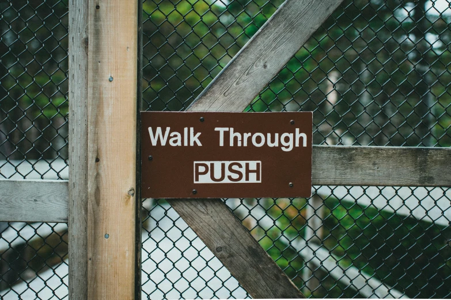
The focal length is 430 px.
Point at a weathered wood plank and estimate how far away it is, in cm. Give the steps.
Location: (236, 248)
Opposite edges: (170, 200), (297, 297)
Apparent size = √((297 − 170)² + (297 − 200)²) = 160 px
Physical size ≈ 36.0 cm
Distance = focal length × physical size ÷ apparent size = 430 × 36.0 ÷ 160 = 96.8 cm
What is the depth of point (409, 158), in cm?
99.7
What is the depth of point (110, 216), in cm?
89.3
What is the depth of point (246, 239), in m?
0.955
